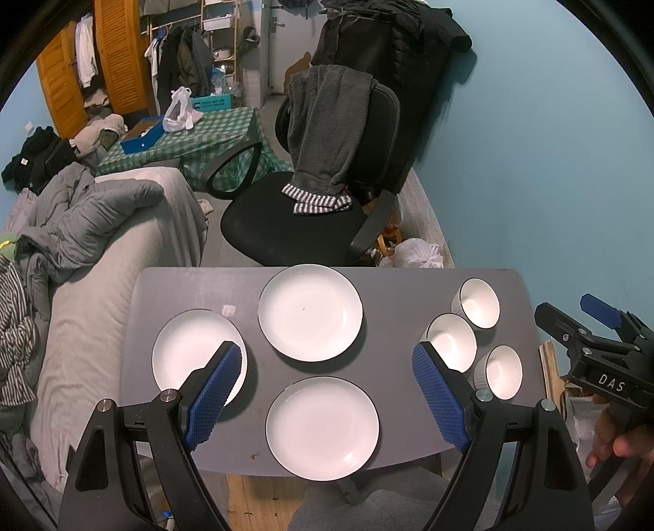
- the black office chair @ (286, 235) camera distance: 77.9 cm
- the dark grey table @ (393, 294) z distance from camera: 48.1 cm
